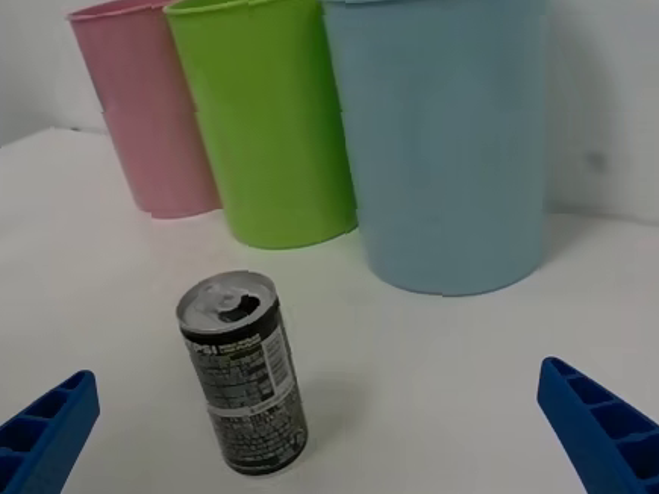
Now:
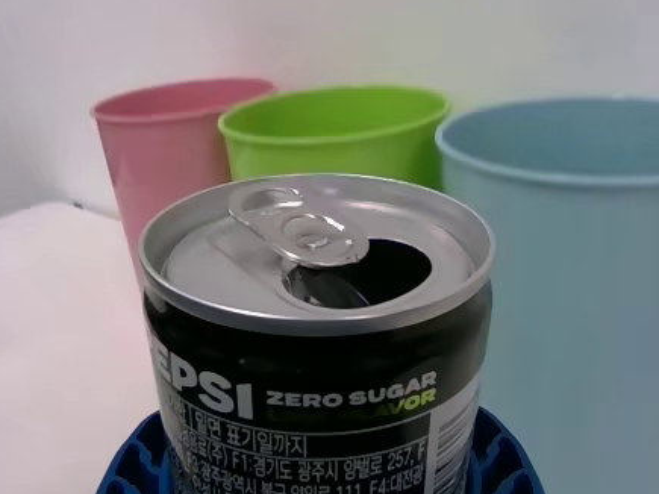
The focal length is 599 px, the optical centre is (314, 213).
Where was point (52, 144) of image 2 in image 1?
[45, 72]
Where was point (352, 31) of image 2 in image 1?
out of view
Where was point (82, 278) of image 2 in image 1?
[79, 179]
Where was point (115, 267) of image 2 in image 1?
[107, 170]
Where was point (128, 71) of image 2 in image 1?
out of view
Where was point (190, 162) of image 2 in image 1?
[147, 48]
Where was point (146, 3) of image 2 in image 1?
out of view
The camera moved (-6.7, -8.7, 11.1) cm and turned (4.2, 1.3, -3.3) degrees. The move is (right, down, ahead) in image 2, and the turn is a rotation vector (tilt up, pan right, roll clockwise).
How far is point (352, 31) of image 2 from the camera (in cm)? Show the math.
Same point in image 1: out of view, so can't triangulate
Estimated depth ≈ 50.2 cm
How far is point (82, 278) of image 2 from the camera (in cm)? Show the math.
Same point in image 1: (79, 179)
Lens distortion: small
Without the rotation = (79, 179) rotated by (-4.2, -1.3, 3.3) degrees = (65, 209)
Shift in y = 209 - 278 = -69 px
Pixels from centre = 209 - 213 = -4 px
Depth = (focal length × move down - pixels from centre × move ahead) / shift = (599 × (-8.7) - (-4) × 11.1) / (-69) = (-5211.3 - (-44.4)) / (-69) = -5166.9 / (-69) = 74.9 cm
